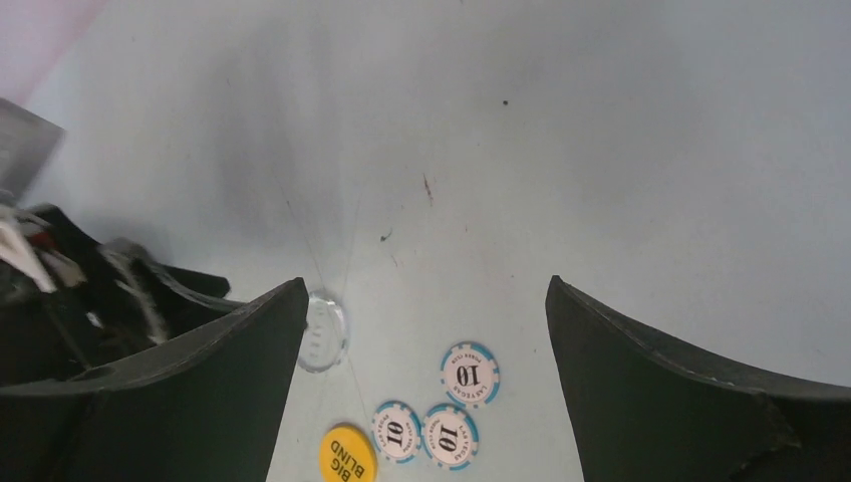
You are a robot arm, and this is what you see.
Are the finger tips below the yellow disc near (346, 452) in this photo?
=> no
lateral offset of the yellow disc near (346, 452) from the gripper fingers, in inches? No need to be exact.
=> 2 inches left
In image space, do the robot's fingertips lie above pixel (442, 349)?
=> yes
